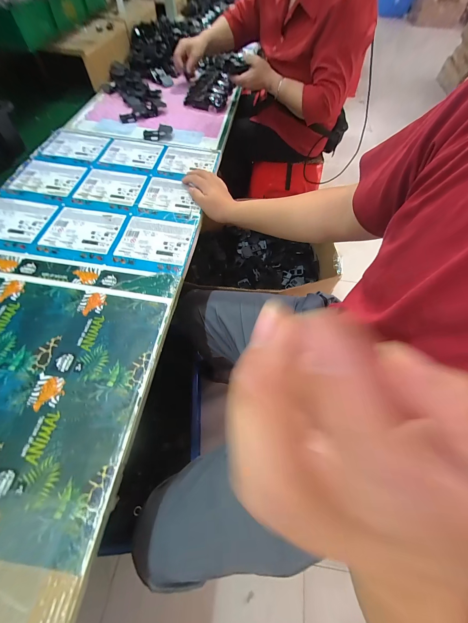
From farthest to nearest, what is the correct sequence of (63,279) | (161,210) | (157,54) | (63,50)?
(157,54) > (63,50) > (161,210) > (63,279)

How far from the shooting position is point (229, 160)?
3.165ft

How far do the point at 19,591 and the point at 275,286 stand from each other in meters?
0.780

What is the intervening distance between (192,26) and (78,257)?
1.900 meters

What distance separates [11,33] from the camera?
2.791ft

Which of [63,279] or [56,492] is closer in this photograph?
[56,492]

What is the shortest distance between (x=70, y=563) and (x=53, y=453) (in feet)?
0.374

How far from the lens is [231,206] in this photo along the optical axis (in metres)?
0.507

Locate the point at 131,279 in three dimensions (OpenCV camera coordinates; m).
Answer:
(-0.184, -0.058, 0.435)

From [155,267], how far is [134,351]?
0.164 meters

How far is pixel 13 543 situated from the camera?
0.260m

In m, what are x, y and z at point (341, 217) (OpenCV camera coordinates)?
(0.197, -0.174, 0.442)

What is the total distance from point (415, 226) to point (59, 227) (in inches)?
24.02

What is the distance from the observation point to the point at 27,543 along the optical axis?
0.855 feet

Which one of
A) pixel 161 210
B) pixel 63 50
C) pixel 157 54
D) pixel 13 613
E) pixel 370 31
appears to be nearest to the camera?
pixel 13 613

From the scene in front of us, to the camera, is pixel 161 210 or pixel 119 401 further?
pixel 161 210

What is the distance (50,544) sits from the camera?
26.1cm

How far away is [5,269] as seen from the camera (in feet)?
1.454

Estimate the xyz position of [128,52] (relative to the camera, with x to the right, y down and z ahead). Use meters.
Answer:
(-0.446, -1.093, 1.017)

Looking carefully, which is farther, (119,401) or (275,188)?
(275,188)

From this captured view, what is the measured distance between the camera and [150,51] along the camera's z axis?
1035 millimetres

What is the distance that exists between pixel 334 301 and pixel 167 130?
2.166 ft

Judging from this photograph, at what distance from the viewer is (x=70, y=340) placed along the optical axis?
0.377 meters
